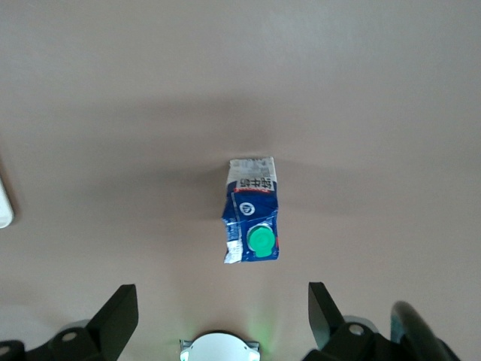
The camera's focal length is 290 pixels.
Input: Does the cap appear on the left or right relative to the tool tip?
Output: right
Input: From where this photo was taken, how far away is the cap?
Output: about 0.337 meters
